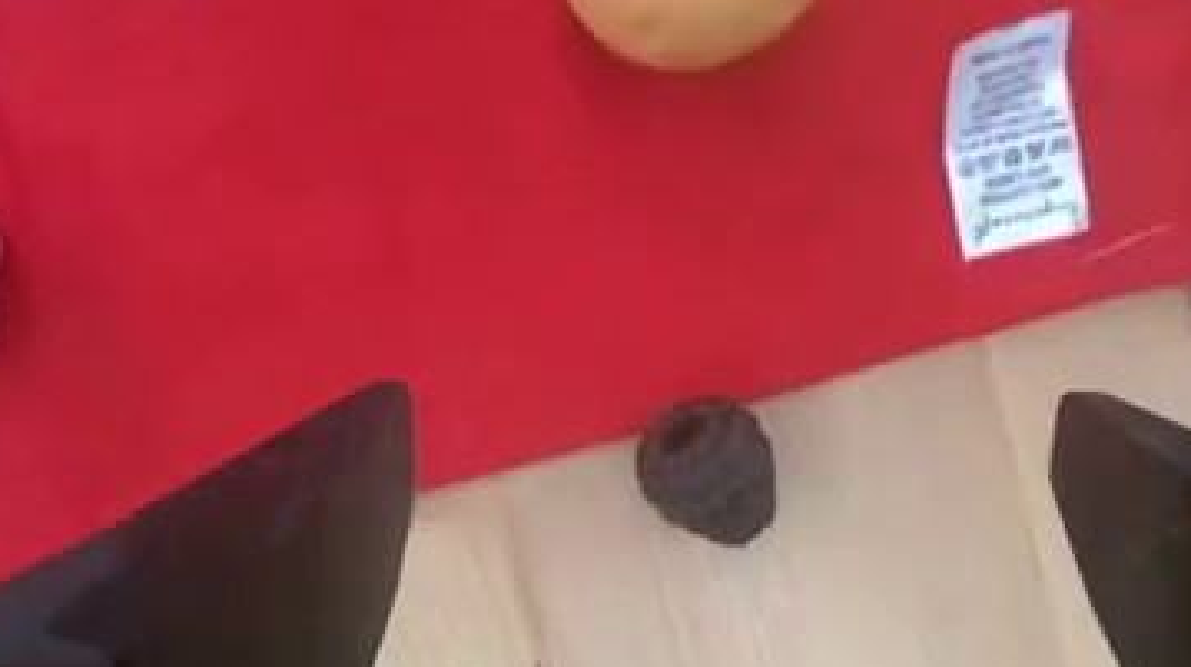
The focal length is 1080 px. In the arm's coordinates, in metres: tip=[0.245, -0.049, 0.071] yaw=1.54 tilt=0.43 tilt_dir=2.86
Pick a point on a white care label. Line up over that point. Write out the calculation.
White care label: pixel (1013, 147)
Where the gripper would land: (653, 407)
Gap right in the picture ≈ 0.068 m
Gap up in the picture ≈ 0.047 m
Picture right, in the arm's axes = (cos(yaw), sin(yaw)) = (cos(1.54), sin(1.54)) = (0.031, 1.000)
Picture up, in the arm's axes = (-sin(yaw), cos(yaw)) = (-1.000, 0.031)
Move = gap right * picture right + gap up * picture up = 0.068 * (0.031, 1.000) + 0.047 * (-1.000, 0.031) = (-0.045, 0.069) m
New position = tip + move = (0.245, -0.049) + (-0.045, 0.069) = (0.200, 0.020) m
Length of the move = sqrt((-0.045)^2 + 0.069^2) = 0.082 m
Lined up before the move (within 0.02 m)? 0.082 >= 0.02, so no
